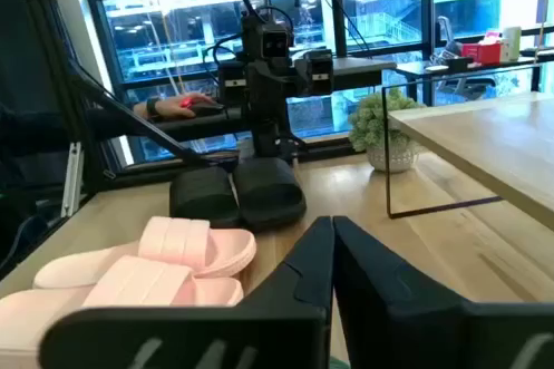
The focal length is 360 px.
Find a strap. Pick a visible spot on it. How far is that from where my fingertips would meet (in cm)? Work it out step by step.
Where the fingertips would meet: pixel (334, 232), depth ≈ 10.9 cm
Strap: pixel (142, 283), depth ≈ 33.4 cm
Forward = object depth - fingertip depth = 33.4 - 10.9 = 22.5 cm
Right of the fingertips ≈ -15.6 cm
Down from the fingertips ≈ 8.6 cm
Straight-line distance = √(forward² + right² + down²) = √(22.5² + (-15.6)² + 8.6²) = 28.7 cm
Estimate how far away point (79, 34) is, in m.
3.089
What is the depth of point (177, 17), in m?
3.295
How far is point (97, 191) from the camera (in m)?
0.752
